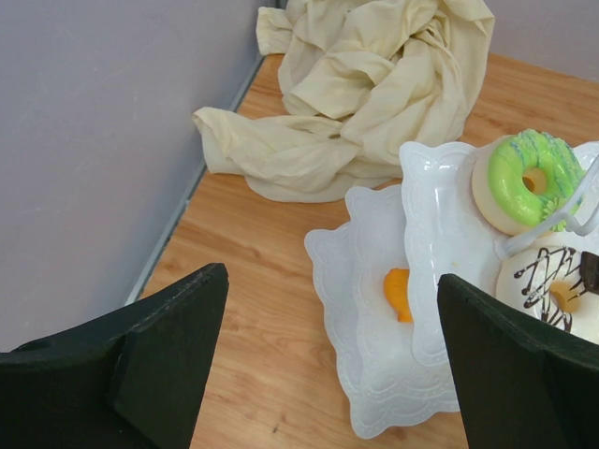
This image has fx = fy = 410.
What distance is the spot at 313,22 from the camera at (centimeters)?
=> 58.8 cm
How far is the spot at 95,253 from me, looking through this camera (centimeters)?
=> 46.5 cm
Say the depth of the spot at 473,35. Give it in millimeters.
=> 516 mm
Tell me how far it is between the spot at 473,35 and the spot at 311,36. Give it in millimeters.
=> 226 mm
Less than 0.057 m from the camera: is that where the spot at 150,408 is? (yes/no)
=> No
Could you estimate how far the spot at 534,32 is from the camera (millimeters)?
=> 575 mm
